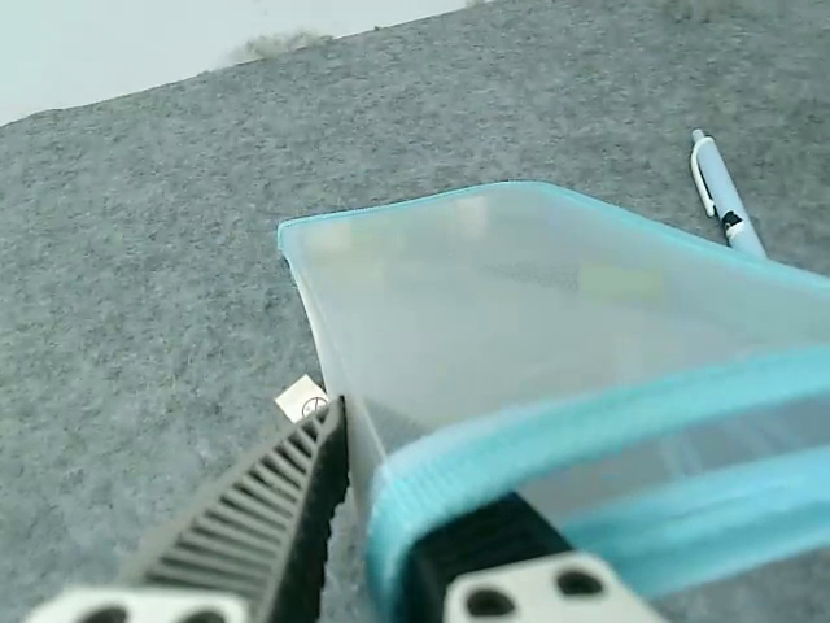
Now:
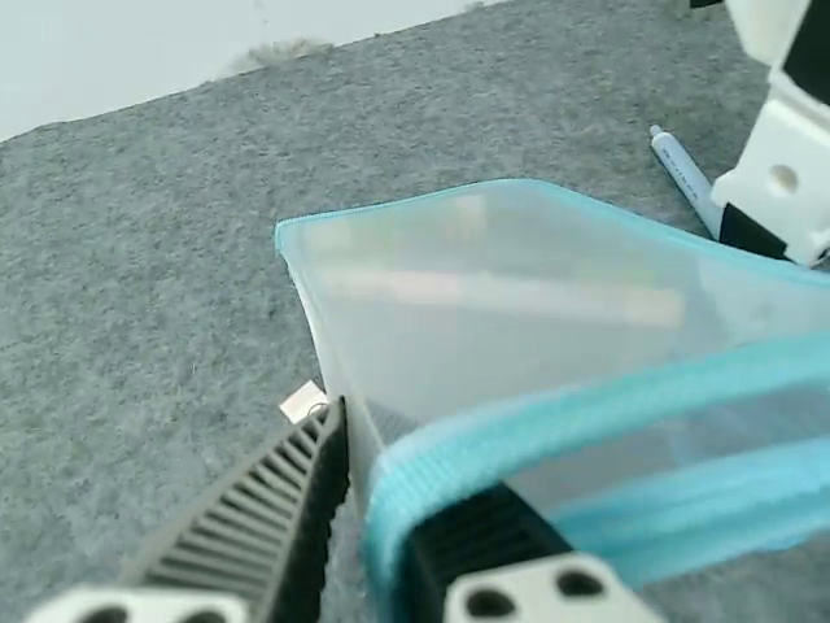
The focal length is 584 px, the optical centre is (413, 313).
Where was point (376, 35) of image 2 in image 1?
[376, 29]
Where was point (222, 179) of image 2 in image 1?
[219, 171]
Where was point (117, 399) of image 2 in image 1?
[112, 389]
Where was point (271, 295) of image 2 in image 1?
[268, 289]
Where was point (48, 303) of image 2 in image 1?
[43, 292]
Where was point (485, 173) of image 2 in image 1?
[482, 170]
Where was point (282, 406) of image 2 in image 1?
[277, 400]
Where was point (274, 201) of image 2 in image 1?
[271, 194]
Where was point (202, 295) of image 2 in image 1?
[199, 287]
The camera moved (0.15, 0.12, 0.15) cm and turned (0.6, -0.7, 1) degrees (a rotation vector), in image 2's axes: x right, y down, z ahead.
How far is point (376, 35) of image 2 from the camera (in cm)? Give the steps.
In image 1: (376, 29)
Lens distortion: small
With the camera's turn undone = (376, 29) rotated by (-0.6, 0.7, -1) degrees = (378, 37)
Parallax in x = 378 − 376 = 2 px, too small to triangulate
Depth ≈ 43.7 cm
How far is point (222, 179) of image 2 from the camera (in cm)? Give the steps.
In image 1: (219, 171)
Lens distortion: small
With the camera's turn undone = (219, 171) rotated by (-0.6, 0.7, -1) degrees = (225, 181)
Parallax in x = 225 − 222 = 3 px, too small to triangulate
Depth ≈ 34.4 cm
